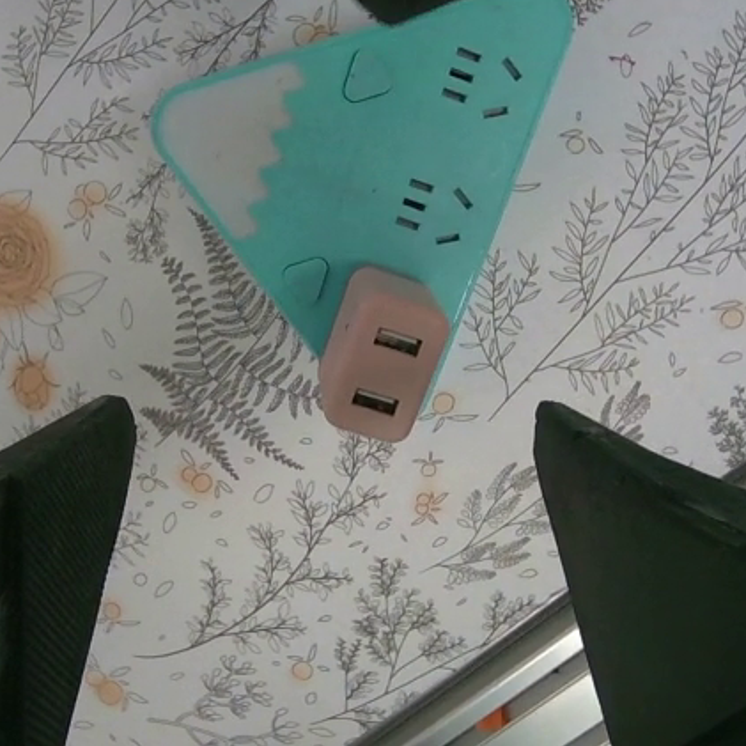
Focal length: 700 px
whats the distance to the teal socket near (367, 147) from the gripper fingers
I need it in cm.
10.3 centimetres

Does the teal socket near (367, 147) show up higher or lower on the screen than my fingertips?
higher

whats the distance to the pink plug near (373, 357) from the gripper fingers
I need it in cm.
4.1 centimetres

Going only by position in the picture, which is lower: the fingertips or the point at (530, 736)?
the point at (530, 736)

